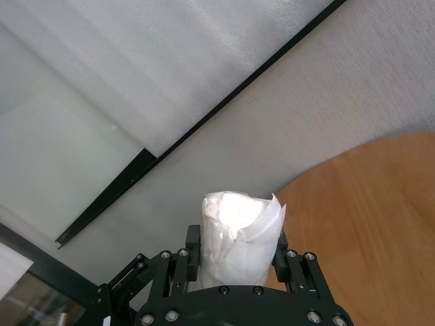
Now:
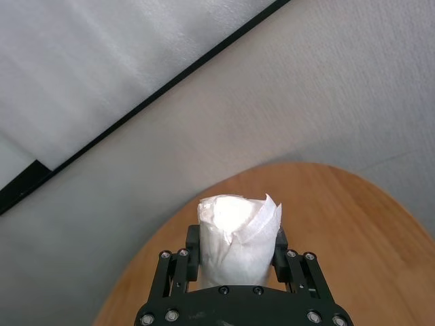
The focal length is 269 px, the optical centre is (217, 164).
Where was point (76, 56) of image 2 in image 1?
[180, 44]
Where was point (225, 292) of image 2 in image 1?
on the gripper
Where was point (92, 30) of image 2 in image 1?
[195, 15]
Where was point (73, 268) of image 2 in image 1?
[174, 248]
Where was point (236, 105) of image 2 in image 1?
[345, 74]
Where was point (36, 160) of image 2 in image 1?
[144, 148]
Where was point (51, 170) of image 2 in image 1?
[157, 157]
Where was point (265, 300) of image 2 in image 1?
on the gripper
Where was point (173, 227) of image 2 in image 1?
hidden
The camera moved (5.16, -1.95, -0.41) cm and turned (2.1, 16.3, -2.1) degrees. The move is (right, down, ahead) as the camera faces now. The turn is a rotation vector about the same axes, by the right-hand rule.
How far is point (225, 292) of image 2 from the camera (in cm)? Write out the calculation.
Same point in image 1: it moves with the camera, so can't triangulate
Depth ~ 11.2 cm
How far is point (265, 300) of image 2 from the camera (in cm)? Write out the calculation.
Same point in image 1: it moves with the camera, so can't triangulate
Depth ~ 10.5 cm
